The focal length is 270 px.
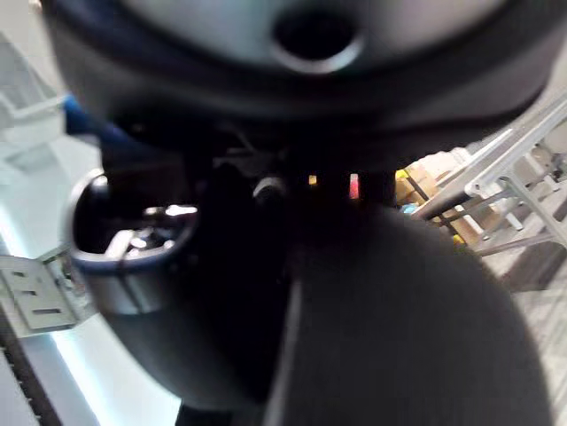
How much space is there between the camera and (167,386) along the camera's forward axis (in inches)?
2.36

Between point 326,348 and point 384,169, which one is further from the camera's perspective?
point 384,169

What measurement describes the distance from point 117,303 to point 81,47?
0.046 metres

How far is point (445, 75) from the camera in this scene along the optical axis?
1.87 inches

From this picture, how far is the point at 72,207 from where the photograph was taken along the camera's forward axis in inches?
2.38

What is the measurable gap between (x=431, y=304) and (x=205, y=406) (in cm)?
5.4

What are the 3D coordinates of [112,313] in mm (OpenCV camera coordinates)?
(-35, 19, 53)

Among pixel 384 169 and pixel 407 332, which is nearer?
pixel 407 332

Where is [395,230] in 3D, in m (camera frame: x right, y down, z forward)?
(0.022, 0.003, 0.055)

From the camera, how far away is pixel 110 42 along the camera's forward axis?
4.4 cm

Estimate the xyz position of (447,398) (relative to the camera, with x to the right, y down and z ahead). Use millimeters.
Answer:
(23, 26, 38)

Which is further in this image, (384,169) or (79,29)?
(384,169)

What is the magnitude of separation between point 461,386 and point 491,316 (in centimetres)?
1.5

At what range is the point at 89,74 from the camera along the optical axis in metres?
0.049

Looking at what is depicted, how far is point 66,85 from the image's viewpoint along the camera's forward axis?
5.5 cm

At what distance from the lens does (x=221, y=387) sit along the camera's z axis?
57 mm

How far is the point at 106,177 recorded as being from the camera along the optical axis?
60 mm

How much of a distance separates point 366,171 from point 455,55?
27 millimetres

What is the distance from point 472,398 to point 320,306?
0.025 meters

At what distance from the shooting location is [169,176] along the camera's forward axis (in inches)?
2.27
